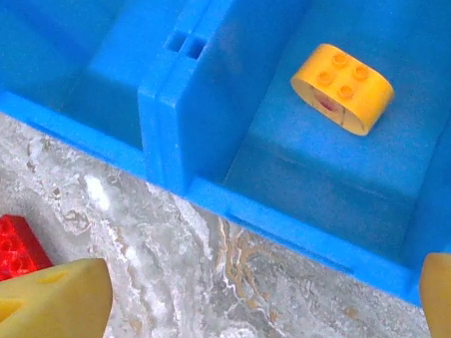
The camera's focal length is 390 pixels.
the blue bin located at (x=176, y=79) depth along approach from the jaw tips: 10.7 cm
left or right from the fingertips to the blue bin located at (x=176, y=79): left
